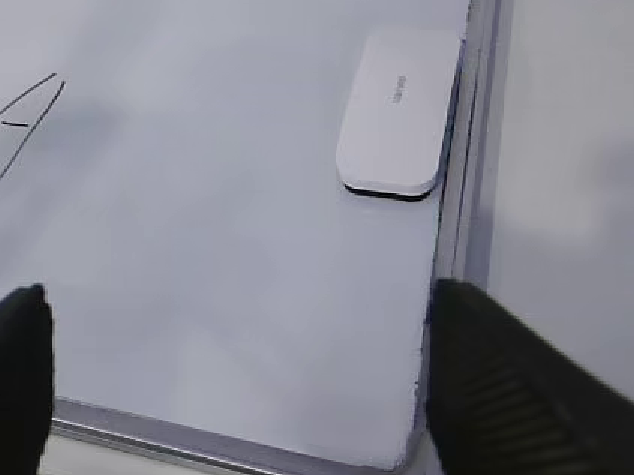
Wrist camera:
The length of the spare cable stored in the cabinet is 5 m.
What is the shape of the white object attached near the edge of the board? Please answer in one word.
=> Rectangular
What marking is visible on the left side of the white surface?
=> Thin black drawn lines
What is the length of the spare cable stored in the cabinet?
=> The spare cable stored in the cabinet is 5 m long.
I'd like to know the width of the eraser located at <402, 110>. Use a full sentence.
=> In reality, the eraser located at <402, 110> is 0.063 m wide.
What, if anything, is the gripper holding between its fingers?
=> The gripper is not holding any object between its fingers.
